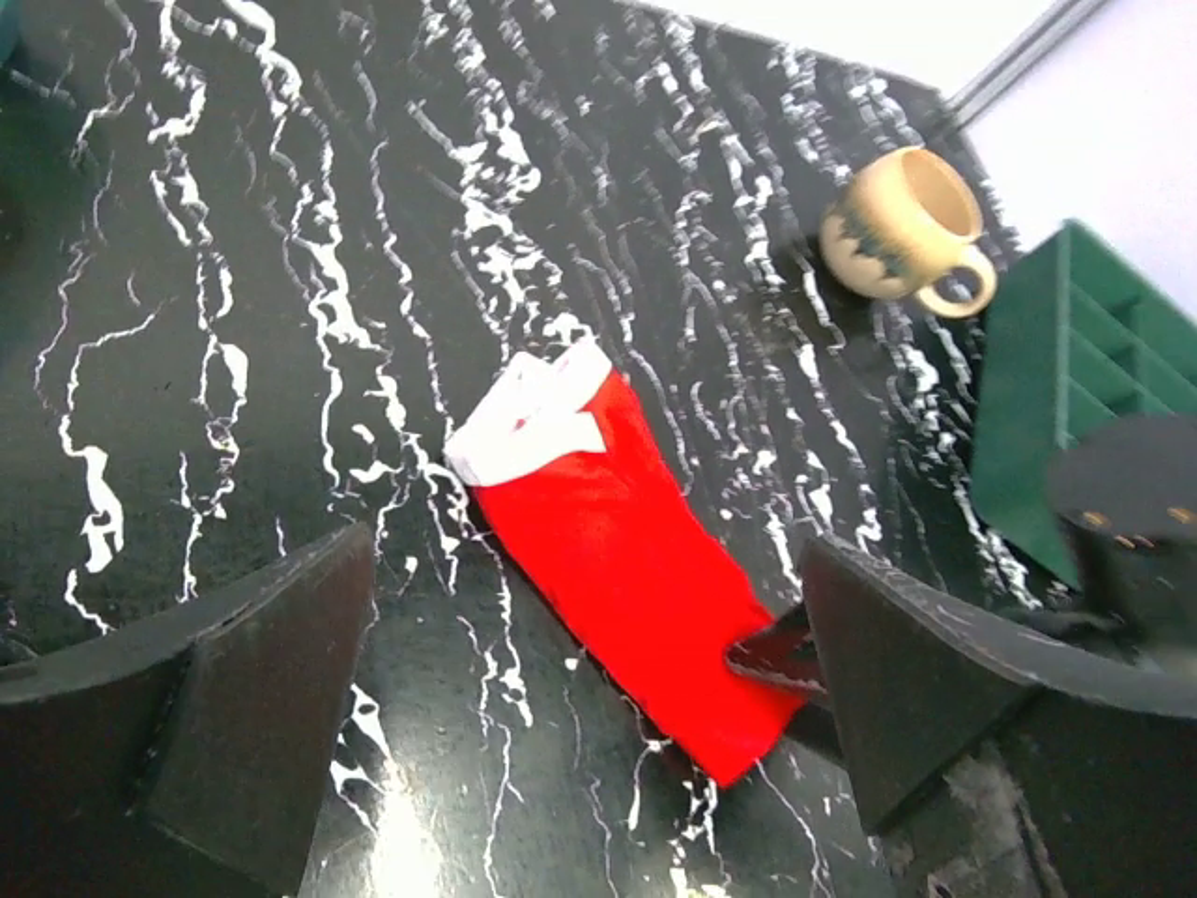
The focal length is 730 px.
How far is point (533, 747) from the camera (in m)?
0.329
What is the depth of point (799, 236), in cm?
57.8
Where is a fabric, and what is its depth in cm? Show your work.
Location: (558, 459)
Opposite edges: (505, 372), (756, 758)
Apparent span = √((756 - 505)² + (758 - 372)²) = 460 px
Real span ≈ 23.4 cm
Depth = focal length × real span / apparent span = 730 × 23.4 / 460 = 37.1 cm
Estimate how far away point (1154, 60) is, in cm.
69.1
